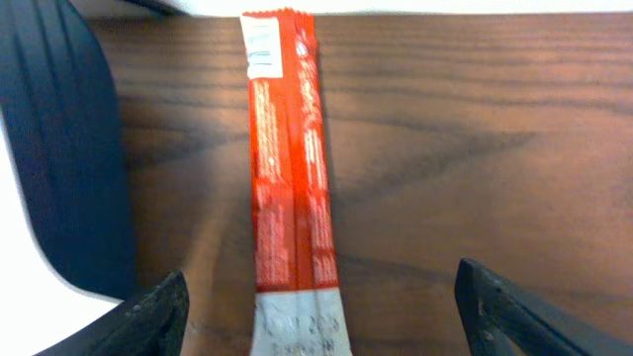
distance camera to point <617, 310> ... 0.113 metres.
point <504, 332> camera distance ... 0.073 metres.
viewer distance to the red stick packet seen at <287, 169> ... 0.121 metres.
point <331, 230> depth from viewpoint ... 0.114 metres.
closer to camera (point <156, 45> vs point <227, 335>) ... Point <227, 335>.
point <609, 86> depth ... 0.143 metres.
depth reading for point <302, 149> ... 0.124 metres.
